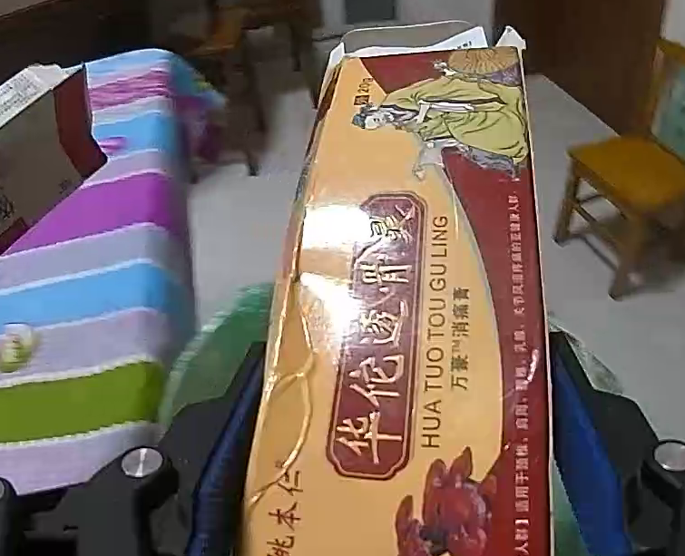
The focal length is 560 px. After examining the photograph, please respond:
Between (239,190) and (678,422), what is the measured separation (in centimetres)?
126.0

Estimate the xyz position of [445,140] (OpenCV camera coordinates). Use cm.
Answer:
(2.3, -3.1, 12.2)

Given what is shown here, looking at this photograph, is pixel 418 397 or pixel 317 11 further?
pixel 317 11

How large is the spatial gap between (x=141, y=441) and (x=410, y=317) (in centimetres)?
21.9

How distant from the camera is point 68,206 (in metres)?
0.421

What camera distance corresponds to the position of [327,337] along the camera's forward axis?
10.2cm

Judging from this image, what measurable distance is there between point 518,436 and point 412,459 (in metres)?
0.018

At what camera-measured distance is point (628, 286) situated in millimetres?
1159

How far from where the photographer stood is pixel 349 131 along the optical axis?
12.7cm

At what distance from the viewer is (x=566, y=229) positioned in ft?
4.139

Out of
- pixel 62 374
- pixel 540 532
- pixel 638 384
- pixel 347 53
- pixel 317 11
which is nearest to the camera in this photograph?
pixel 540 532

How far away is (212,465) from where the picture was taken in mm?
83

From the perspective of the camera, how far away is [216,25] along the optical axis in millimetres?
1493

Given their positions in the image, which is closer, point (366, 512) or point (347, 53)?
point (366, 512)

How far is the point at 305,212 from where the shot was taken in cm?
11.8

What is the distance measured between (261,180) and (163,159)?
1.143 m

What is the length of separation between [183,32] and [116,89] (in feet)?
4.024

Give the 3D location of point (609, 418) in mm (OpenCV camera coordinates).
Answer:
(44, 25, 84)

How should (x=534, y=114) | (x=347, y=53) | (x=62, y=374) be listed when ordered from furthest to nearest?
(x=534, y=114)
(x=62, y=374)
(x=347, y=53)

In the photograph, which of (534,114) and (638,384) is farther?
(534,114)

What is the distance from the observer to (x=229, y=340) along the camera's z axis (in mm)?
333

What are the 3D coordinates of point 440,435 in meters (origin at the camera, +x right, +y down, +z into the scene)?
(0.016, 0.027, 0.090)

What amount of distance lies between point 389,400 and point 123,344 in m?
0.263
